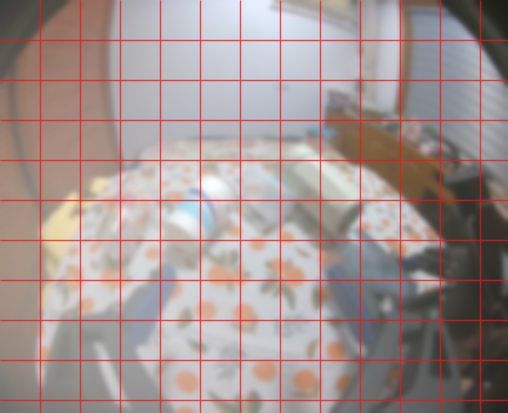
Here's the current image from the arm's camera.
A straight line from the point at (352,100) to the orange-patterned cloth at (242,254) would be 199 cm long.
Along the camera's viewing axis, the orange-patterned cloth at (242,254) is 23 cm out.
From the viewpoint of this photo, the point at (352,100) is 152 cm away.
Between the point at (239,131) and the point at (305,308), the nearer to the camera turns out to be the point at (305,308).
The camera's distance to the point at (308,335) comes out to 15 cm.
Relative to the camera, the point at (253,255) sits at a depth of 23 cm.
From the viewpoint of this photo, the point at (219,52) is 148 cm away.
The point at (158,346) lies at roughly 13 cm from the camera.
